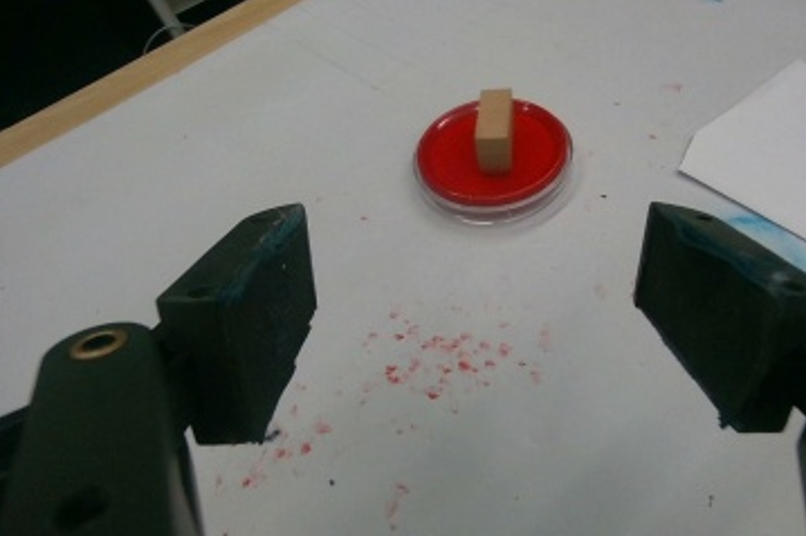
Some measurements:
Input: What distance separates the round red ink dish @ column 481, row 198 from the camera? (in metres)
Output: 0.23 metres
